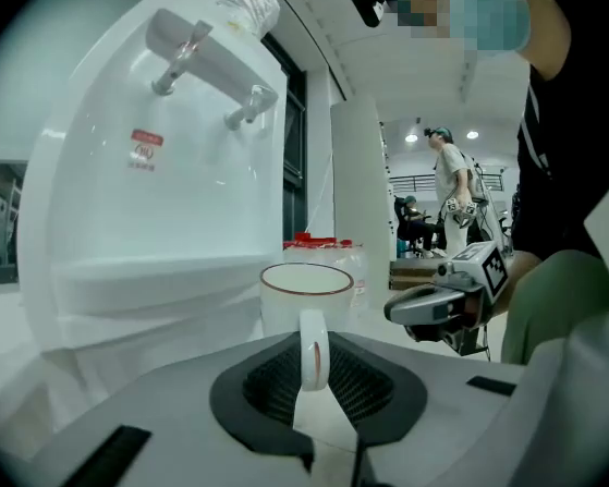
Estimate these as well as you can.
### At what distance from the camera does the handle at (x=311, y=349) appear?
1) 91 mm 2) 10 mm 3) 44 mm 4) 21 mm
1) 91 mm

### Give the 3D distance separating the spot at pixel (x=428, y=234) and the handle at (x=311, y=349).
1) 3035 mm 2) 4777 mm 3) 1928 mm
1) 3035 mm

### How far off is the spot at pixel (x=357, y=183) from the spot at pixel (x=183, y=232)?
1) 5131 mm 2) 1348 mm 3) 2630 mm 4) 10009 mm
2) 1348 mm

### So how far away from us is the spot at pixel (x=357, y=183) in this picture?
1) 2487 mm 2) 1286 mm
2) 1286 mm

